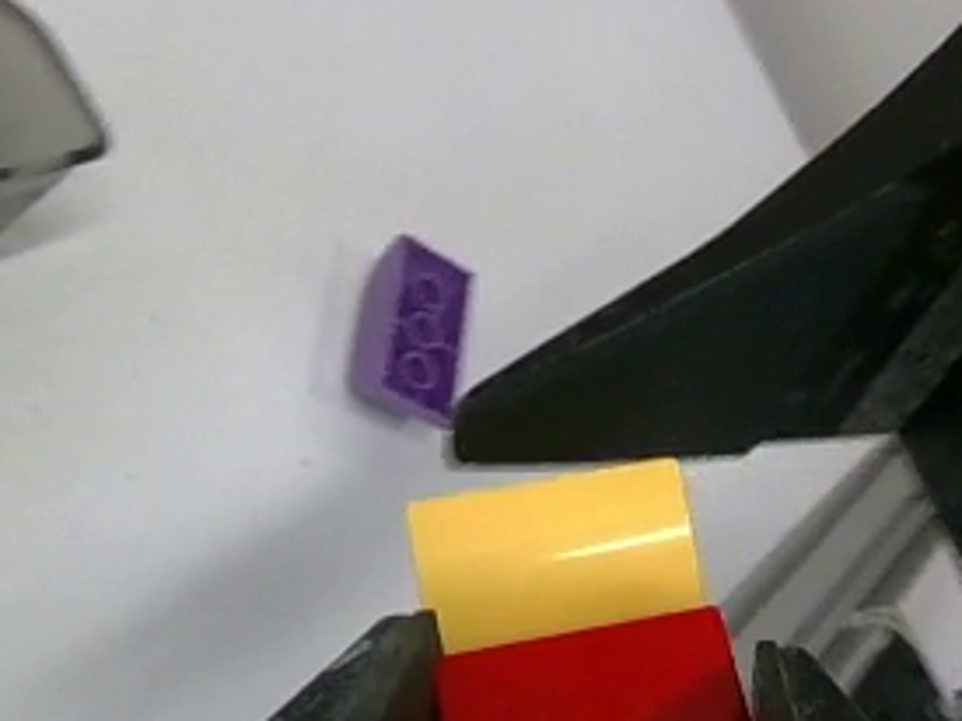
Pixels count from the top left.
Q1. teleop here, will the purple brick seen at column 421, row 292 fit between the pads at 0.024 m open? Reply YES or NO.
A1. NO.

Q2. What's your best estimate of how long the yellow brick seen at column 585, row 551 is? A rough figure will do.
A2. Approximately 0.03 m.

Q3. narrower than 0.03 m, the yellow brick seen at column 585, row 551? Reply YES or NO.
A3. YES.

